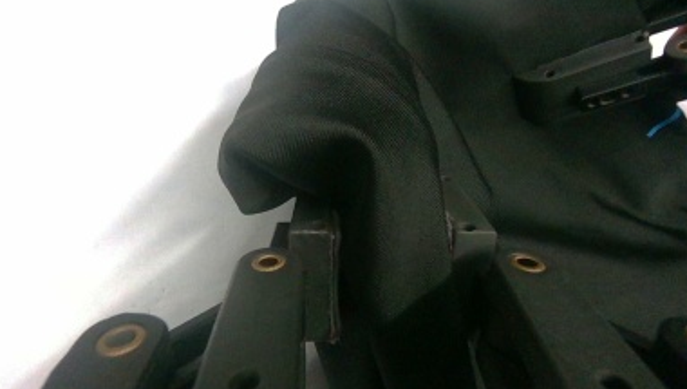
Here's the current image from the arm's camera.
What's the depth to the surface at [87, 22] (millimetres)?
146
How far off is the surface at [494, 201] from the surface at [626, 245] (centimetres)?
7.4
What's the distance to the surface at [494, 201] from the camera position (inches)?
6.7
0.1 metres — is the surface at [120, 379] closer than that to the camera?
Yes
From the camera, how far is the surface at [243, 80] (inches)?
6.3
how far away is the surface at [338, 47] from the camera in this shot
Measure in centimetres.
9.0
